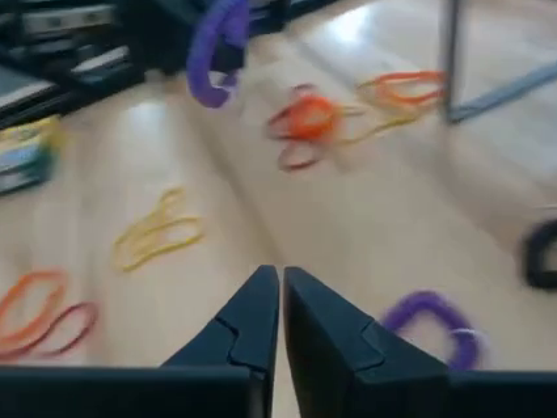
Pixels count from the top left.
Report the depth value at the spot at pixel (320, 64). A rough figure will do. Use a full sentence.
The camera depth at the spot at pixel (320, 64) is 465 mm.

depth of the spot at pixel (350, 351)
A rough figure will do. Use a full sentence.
The depth of the spot at pixel (350, 351) is 64 mm.

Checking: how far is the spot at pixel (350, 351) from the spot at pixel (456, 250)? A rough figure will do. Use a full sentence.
A string stretched from the spot at pixel (350, 351) to the spot at pixel (456, 250) would measure 210 mm.

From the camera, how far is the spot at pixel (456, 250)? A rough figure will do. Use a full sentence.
The distance from the camera to the spot at pixel (456, 250) is 253 mm.

